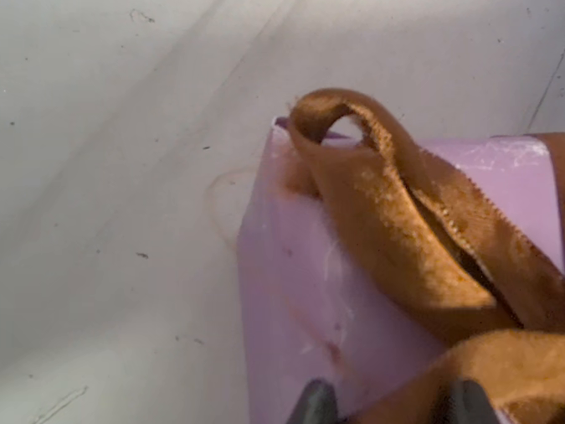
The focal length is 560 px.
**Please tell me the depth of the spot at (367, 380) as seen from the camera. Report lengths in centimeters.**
10.7 cm.

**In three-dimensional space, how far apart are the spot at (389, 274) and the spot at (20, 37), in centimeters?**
13.5 cm.

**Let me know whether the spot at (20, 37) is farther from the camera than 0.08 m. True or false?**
True.

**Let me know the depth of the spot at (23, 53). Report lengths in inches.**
7.1 in.

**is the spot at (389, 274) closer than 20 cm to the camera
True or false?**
True.

